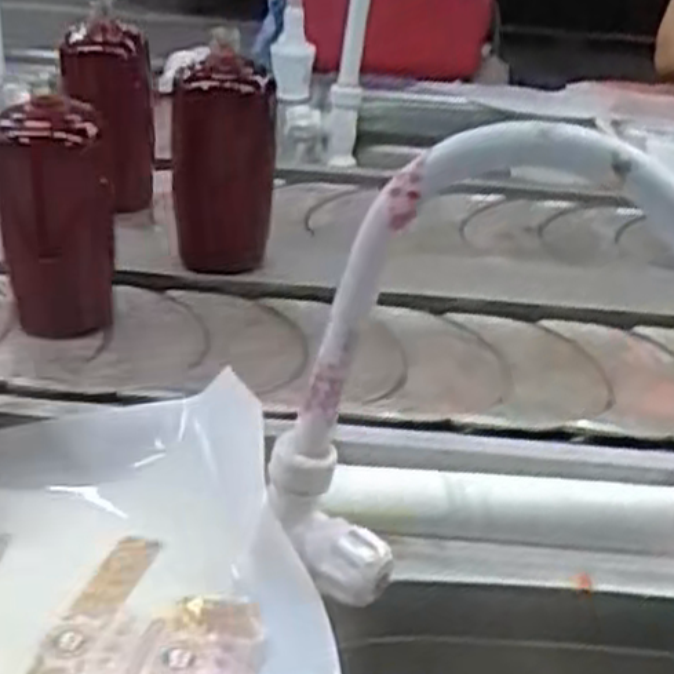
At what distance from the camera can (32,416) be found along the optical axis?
2.370 feet

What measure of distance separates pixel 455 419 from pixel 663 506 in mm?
146

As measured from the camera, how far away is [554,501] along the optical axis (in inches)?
27.19

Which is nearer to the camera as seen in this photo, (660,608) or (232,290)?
(660,608)

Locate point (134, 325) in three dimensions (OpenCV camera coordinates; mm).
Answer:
(-166, -9, 896)

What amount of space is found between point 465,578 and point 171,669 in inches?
7.90

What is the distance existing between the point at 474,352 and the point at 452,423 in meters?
0.144

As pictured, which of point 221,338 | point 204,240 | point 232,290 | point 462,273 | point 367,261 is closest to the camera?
point 367,261

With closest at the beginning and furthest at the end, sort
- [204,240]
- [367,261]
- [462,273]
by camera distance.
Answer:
[367,261] → [462,273] → [204,240]

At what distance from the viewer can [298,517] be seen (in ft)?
1.955

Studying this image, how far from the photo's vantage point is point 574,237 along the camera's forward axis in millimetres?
1164

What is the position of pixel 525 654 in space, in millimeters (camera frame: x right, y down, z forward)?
(118, 198, 675)

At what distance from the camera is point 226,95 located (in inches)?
37.36

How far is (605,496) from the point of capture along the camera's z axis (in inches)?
27.15

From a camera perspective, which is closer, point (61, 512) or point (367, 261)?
point (367, 261)

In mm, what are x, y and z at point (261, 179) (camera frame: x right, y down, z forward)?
(-79, -163, 1140)

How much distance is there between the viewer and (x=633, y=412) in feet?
2.624

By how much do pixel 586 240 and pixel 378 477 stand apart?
0.548 meters

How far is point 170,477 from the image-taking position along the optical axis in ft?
2.282

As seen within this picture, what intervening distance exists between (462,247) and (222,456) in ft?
1.579

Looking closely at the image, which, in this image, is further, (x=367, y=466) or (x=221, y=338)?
(x=221, y=338)

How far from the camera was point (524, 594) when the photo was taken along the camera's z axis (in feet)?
2.166

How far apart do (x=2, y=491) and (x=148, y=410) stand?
10.6cm
